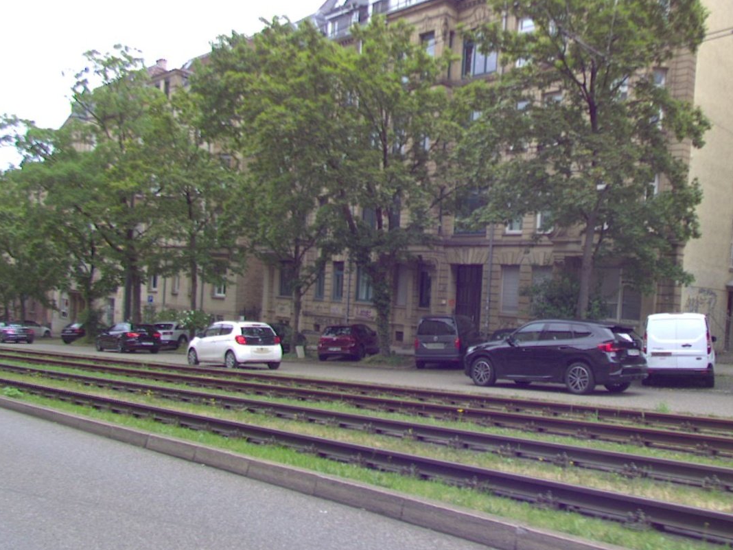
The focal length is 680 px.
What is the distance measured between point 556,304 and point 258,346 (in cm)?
871

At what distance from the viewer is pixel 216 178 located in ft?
107

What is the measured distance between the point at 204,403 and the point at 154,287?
4361 cm

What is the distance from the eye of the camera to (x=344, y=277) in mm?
36264

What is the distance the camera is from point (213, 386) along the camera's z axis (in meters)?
13.8

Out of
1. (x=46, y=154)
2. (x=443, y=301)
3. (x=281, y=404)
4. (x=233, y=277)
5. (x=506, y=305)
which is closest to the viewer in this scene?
(x=281, y=404)

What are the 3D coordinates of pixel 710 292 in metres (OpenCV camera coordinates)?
(12.97, 0.63, 24.41)

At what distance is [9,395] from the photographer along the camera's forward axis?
38.4 ft

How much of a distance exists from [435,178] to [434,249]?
435 cm

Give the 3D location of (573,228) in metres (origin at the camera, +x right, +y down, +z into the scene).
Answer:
(7.70, -1.69, 24.81)

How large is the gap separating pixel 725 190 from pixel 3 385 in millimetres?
23963

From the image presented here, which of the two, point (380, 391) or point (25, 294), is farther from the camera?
point (25, 294)

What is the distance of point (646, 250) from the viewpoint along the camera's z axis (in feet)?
59.4

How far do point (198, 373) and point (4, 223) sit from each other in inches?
1723

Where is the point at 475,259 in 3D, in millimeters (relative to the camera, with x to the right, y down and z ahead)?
(4733, -643, 29401)

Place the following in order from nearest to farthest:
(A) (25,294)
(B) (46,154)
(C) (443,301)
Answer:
(C) (443,301), (B) (46,154), (A) (25,294)

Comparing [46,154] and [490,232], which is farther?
[46,154]

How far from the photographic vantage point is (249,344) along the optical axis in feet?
66.3

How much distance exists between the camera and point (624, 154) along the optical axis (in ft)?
53.2

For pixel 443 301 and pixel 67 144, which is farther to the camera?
pixel 67 144

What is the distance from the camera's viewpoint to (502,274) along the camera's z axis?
28419 millimetres

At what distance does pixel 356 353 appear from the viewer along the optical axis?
27.2m

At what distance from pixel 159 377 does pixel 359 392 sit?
607 centimetres
